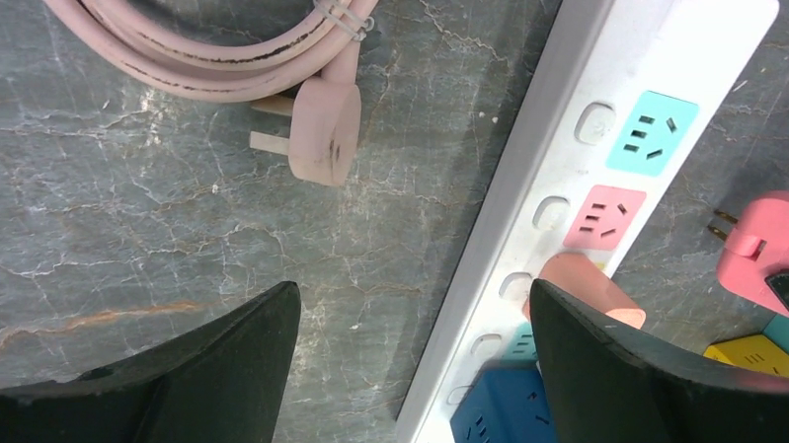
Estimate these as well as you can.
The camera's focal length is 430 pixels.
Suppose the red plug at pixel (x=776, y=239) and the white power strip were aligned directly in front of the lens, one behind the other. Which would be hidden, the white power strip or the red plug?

the red plug

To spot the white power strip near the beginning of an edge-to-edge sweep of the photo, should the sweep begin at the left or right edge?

right

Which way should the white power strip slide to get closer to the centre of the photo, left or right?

left

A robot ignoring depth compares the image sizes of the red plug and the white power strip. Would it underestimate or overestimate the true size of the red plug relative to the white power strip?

underestimate

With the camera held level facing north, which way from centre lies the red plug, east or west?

east

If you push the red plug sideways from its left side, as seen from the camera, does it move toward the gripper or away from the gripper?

away from the gripper

